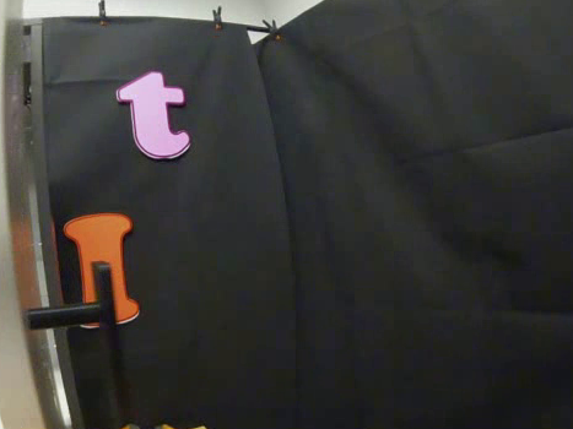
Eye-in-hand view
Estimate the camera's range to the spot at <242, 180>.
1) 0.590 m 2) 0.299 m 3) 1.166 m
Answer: 3)
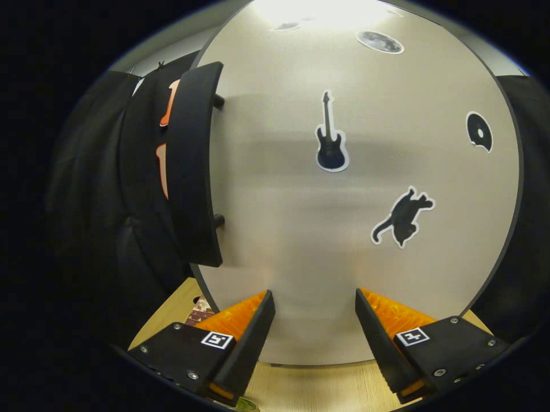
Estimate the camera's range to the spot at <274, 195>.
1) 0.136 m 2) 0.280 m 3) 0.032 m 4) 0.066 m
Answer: 1)
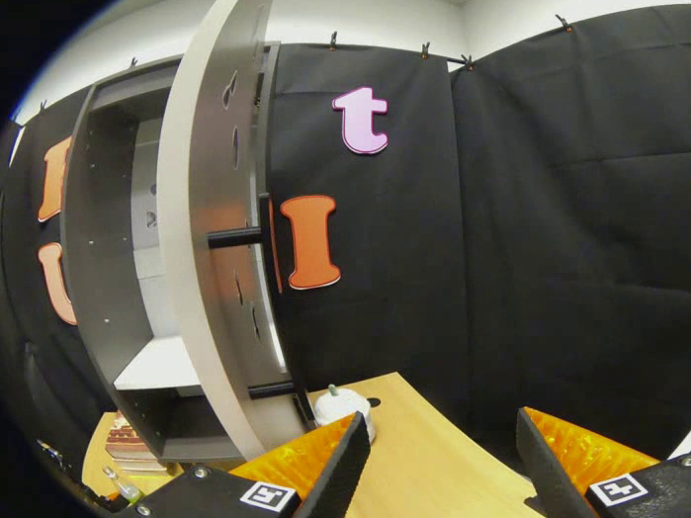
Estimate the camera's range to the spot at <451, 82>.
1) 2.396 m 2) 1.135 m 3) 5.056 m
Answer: 2)
